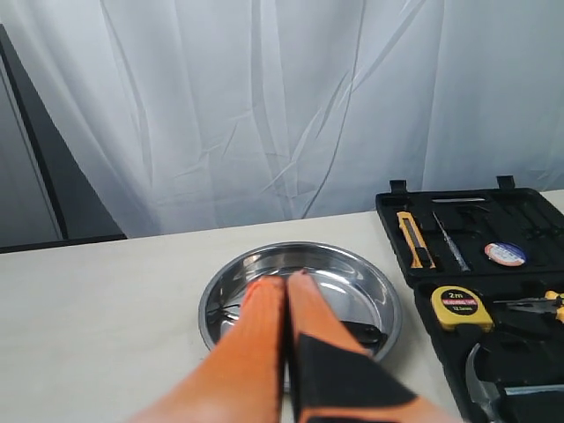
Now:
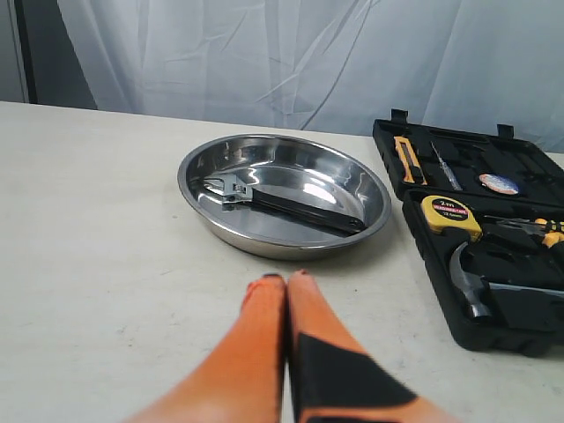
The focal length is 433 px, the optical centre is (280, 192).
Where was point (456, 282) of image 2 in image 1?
[474, 396]
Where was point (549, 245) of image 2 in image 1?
[562, 321]
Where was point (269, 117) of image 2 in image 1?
[276, 204]
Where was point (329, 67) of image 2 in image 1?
[323, 150]
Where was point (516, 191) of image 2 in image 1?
[523, 260]
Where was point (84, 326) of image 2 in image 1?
out of view
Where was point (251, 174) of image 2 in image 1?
hidden
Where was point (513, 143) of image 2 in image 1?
[515, 193]
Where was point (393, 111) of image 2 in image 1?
[392, 182]
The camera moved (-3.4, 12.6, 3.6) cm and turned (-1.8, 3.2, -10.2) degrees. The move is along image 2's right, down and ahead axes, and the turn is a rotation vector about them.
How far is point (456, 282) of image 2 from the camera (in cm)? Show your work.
In image 1: (474, 396)
Lens distortion: small
Without the rotation = (474, 396) rotated by (1.8, -3.2, 10.2) degrees = (407, 403)
Shift in y = 403 - 282 = 121 px
Pixels from centre = 403 - 192 = 211 px
Depth = (focal length * move down - pixels from centre * move ahead) / shift = (433 * 12.6 - 211 * 3.6) / 121 = (5455.8 - 759.6) / 121 = 4696.2 / 121 = 38.8 cm
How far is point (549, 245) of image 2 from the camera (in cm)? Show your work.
In image 1: (562, 321)
Lens distortion: small
Without the rotation = (562, 321) rotated by (1.8, -3.2, 10.2) degrees = (502, 346)
Shift in y = 346 - 245 = 101 px
Pixels from centre = 346 - 192 = 154 px
Depth = (focal length * move down - pixels from centre * move ahead) / shift = (433 * 12.6 - 154 * 3.6) / 101 = (5455.8 - 554.4) / 101 = 4901.4 / 101 = 48.5 cm
